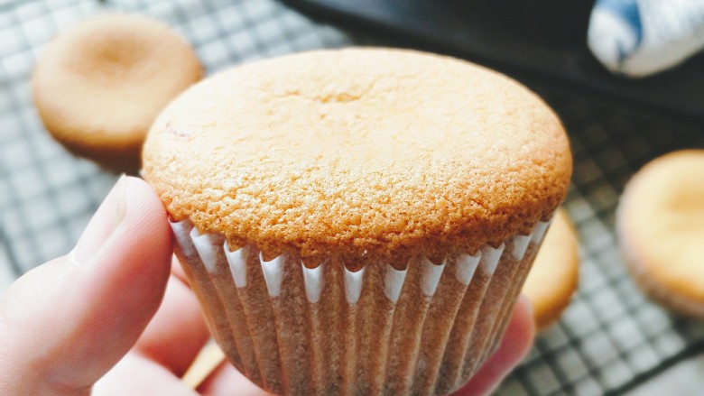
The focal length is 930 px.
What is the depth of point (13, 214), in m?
0.378
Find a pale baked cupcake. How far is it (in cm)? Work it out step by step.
Location: (111, 85)
Opposite edges: (51, 133), (174, 32)
Apparent size = √((174 - 51)² + (133 - 32)²) = 159 px
Real size ≈ 6.0 cm
Depth = focal length · real size / apparent size = 930 · 6.0 / 159 = 35.1 cm
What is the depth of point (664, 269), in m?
0.339
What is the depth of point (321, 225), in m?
0.201
